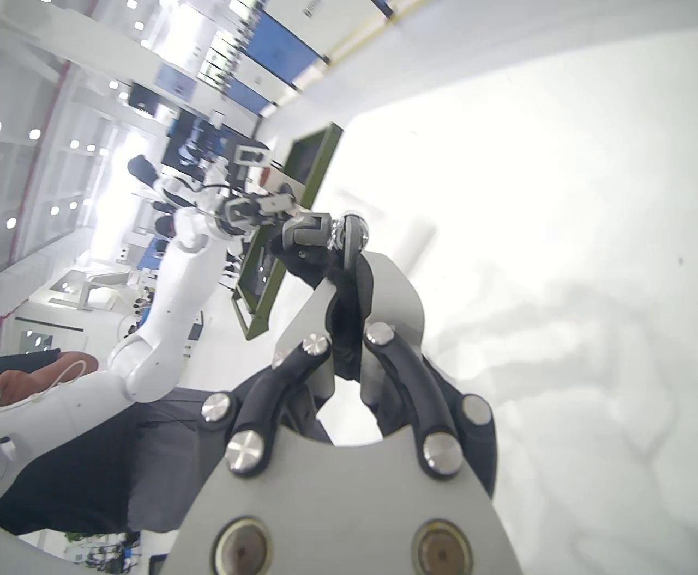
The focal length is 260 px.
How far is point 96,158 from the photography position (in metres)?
4.907

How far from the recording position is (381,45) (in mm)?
2641

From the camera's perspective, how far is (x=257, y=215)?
37.3cm

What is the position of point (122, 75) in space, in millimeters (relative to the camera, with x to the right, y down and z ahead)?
(-3669, -3312, 3896)

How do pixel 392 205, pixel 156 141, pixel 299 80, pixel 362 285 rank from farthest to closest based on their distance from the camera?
pixel 156 141 > pixel 299 80 > pixel 392 205 > pixel 362 285

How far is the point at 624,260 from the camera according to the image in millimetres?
197

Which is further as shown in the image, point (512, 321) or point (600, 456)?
point (512, 321)

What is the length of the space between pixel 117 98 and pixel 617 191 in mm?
7206

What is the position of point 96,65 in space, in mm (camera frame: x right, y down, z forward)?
(-3919, -3330, 3619)

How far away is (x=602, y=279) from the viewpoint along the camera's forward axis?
0.206 metres

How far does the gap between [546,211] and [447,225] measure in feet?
0.361

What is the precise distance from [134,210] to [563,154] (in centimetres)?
689.4

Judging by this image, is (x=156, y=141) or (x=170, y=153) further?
(x=156, y=141)

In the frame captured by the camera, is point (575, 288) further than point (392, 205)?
No

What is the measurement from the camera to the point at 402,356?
0.077 m

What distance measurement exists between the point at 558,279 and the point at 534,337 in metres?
0.057

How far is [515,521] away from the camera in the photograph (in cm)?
20.2

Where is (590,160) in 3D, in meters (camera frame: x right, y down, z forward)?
(0.231, -0.111, 0.233)

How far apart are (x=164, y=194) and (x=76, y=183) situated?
4958 millimetres

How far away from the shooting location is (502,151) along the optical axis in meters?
0.308

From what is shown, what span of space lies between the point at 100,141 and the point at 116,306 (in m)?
3.364

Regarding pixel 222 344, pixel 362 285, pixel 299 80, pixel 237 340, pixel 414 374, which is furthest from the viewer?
pixel 299 80

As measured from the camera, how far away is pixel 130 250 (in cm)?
516.2
